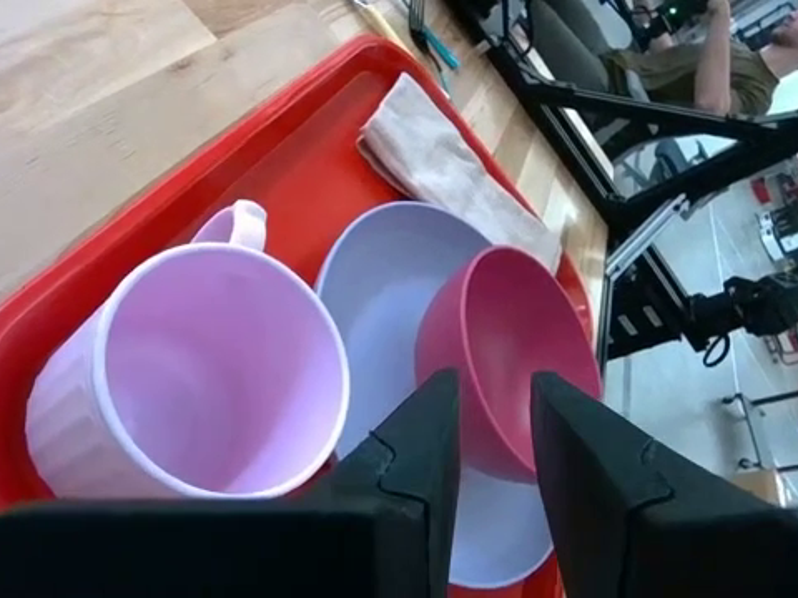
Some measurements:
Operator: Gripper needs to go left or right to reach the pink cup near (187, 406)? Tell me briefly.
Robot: To bring the tool in line with the pink cup near (187, 406), nudge it left.
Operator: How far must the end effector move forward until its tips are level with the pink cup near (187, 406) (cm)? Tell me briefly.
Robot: The approach depth from the fingertips to the pink cup near (187, 406) is about 10.9 centimeters.
